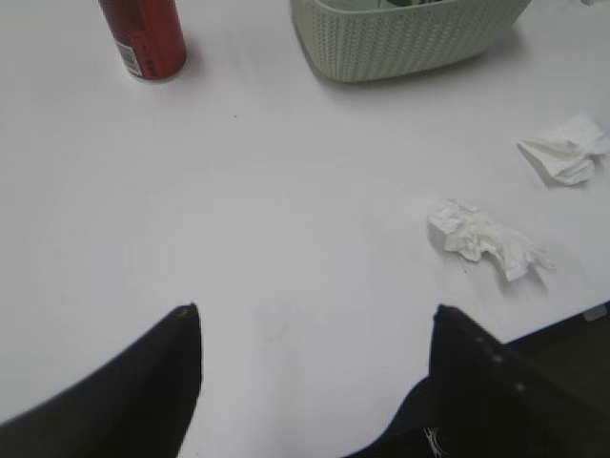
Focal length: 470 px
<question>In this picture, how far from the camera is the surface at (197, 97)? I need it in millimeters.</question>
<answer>427</answer>
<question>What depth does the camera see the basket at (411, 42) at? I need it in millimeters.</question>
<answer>377</answer>
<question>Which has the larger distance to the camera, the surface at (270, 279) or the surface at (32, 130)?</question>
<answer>surface at (32, 130)</answer>
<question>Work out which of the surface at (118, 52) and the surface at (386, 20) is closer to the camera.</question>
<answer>surface at (386, 20)</answer>
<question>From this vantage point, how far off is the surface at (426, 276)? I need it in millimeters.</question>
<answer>353</answer>
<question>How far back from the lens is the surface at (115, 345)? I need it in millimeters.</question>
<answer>329</answer>
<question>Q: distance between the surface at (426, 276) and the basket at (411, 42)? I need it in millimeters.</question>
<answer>186</answer>
